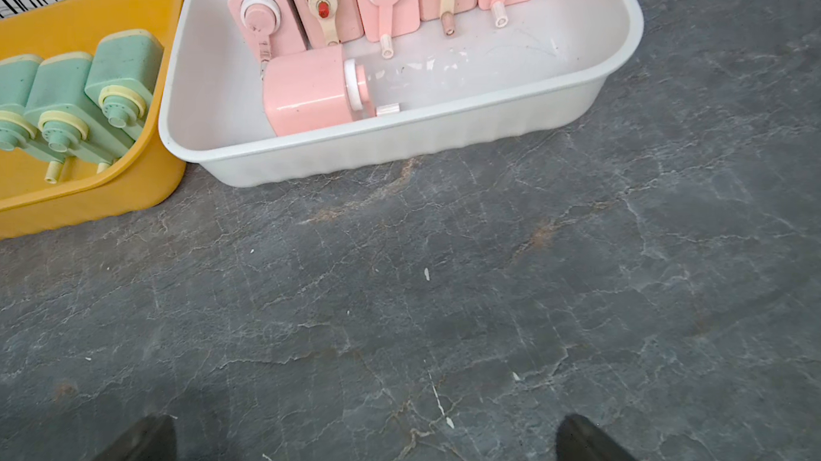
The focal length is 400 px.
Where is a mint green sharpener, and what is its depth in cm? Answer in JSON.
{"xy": [128, 55], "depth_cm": 34.7}
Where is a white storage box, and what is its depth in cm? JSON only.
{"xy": [487, 104], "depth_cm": 25.4}
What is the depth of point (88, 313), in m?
0.336
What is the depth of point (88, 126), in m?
0.357
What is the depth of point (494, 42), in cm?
36.3
